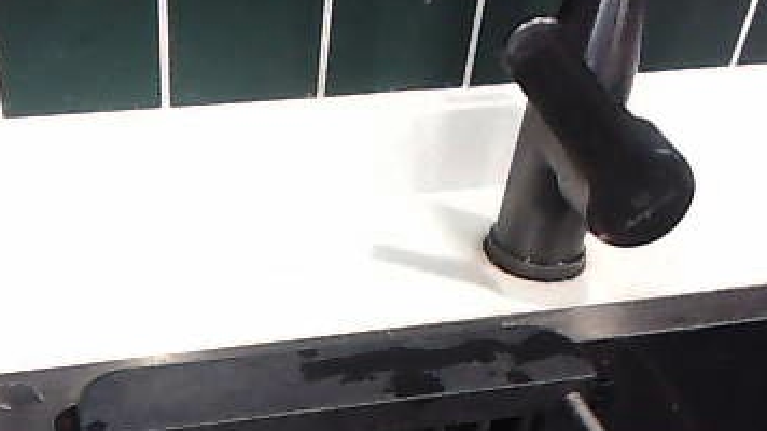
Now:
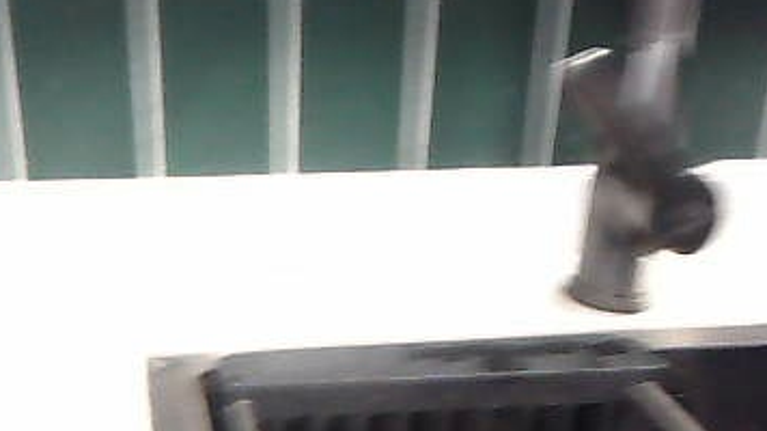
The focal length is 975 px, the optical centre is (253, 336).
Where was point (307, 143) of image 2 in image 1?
[184, 65]
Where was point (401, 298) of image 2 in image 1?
[297, 262]
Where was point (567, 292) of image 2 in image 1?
[482, 248]
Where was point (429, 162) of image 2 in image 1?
[332, 86]
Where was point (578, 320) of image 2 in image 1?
[498, 298]
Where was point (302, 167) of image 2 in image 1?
[177, 99]
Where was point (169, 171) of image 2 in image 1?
[5, 111]
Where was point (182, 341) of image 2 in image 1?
[35, 349]
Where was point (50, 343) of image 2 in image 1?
out of view
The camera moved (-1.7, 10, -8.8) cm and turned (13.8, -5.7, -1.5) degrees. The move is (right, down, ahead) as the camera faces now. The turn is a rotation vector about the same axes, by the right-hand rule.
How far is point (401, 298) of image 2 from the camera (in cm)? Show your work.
Same point in image 1: (297, 262)
Lens distortion: small
Without the rotation = (297, 262) rotated by (-13.8, 5.7, 1.5) degrees = (395, 502)
Disparity in y = 502 - 298 = 204 px
Pixels from centre = 502 - 336 = 166 px
Depth = (focal length * move down - pixels from centre * move ahead) / disparity = (975 * 10 - 166 * (-8.8)) / 204 = (9750 - (-1460.8)) / 204 = 11210.8 / 204 = 55.0 cm
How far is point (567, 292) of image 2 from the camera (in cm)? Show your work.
Same point in image 1: (482, 248)
Lens distortion: small
Without the rotation = (482, 248) rotated by (-13.8, 5.7, 1.5) degrees = (589, 493)
Disparity in y = 493 - 292 = 201 px
Pixels from centre = 493 - 336 = 157 px
Depth = (focal length * move down - pixels from centre * move ahead) / disparity = (975 * 10 - 157 * (-8.8)) / 201 = (9750 - (-1381.6)) / 201 = 11131.6 / 201 = 55.4 cm
